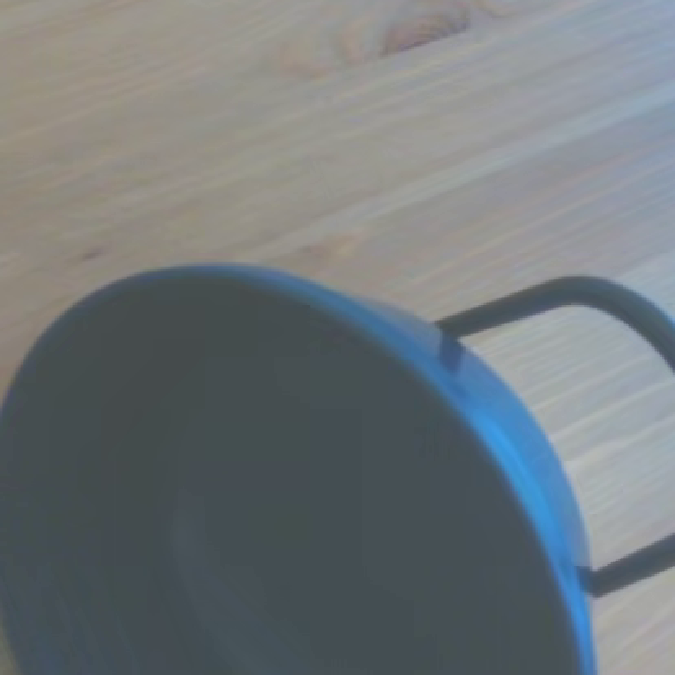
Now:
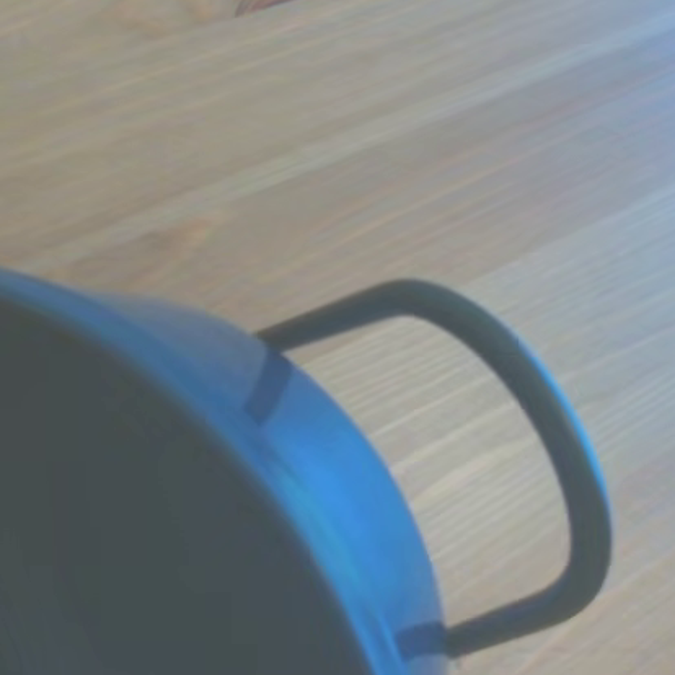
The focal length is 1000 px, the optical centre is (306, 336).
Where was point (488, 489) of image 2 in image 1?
[602, 478]
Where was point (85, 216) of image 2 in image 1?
[254, 231]
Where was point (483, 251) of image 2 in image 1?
[599, 265]
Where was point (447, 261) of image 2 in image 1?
[566, 273]
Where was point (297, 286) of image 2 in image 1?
[432, 293]
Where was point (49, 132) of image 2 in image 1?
[225, 160]
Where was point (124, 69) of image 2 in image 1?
[286, 105]
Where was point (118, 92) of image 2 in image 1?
[281, 124]
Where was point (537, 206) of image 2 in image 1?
[649, 224]
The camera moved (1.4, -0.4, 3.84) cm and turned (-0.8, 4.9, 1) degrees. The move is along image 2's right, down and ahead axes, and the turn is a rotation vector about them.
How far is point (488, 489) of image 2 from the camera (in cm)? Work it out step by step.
Same point in image 1: (602, 478)
Lens distortion: small
Corrected for the turn = (602, 478) rotated by (0.8, -4.9, -1) degrees = (513, 457)
Disparity in y = 457 - 489 = -32 px
Pixels from centre = 457 - 336 = 121 px
Depth = (focal length · move down - pixels from centre · move ahead) / disparity = (1000 · (-0.4) - 121 · 3.84) / (-32) = (-400 - 464.64) / (-32) = -864.64 / (-32) = 27.0 cm
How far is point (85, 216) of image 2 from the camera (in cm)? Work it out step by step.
Same point in image 1: (254, 231)
Lens distortion: small
Corrected for the turn = (254, 231) rotated by (0.8, -4.9, -1) degrees = (166, 218)
Disparity in x = 166 - 85 = 81 px
Pixels from centre = 166 - 306 = -140 px
Depth = (focal length · move right - pixels from centre · move ahead) / disparity = (1000 · 1.4 - (-140) · 3.84) / 81 = (1400 - (-537.6)) / 81 = 1937.6 / 81 = 23.9 cm
